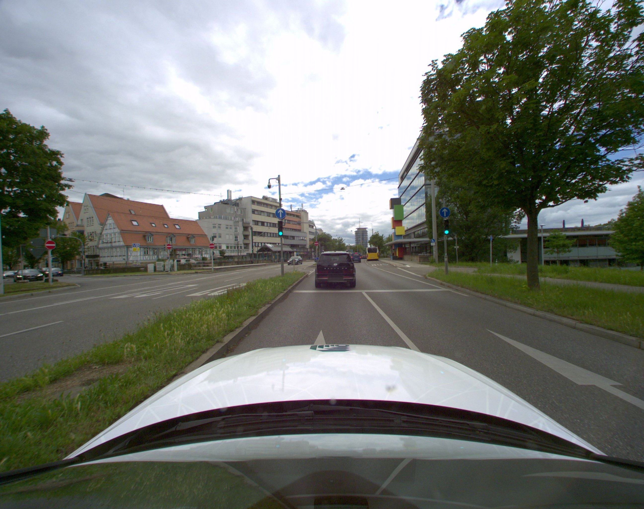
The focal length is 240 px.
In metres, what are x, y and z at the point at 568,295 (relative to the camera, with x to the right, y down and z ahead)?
(6.45, 1.11, 6.42)

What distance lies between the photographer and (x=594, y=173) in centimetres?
656

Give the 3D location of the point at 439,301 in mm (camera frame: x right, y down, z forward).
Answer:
(3539, 1489, 7521)

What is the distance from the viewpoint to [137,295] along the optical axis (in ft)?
33.3

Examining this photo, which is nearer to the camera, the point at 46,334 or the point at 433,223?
the point at 46,334

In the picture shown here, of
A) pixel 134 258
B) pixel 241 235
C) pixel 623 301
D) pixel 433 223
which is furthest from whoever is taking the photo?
pixel 241 235

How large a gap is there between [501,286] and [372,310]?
227 inches

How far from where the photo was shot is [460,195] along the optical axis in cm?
1030

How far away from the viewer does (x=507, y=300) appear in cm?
705

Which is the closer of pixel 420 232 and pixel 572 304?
pixel 572 304

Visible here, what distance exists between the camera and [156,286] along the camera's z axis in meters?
13.6

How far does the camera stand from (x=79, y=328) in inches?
210

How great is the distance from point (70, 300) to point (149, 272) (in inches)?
920

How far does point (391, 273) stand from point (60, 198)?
25.2 m

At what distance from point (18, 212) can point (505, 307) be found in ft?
99.2

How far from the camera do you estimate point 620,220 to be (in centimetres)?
2380

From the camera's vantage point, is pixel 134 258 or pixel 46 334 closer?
pixel 46 334

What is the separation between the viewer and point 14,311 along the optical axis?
7741mm

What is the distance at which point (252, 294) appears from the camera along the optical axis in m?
7.44

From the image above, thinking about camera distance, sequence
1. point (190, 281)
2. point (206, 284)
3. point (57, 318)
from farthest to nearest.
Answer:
1. point (190, 281)
2. point (206, 284)
3. point (57, 318)

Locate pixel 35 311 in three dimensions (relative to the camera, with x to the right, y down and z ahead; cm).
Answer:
(-915, 181, 757)

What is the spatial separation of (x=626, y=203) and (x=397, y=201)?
28.8 meters

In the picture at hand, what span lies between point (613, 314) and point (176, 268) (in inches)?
1473
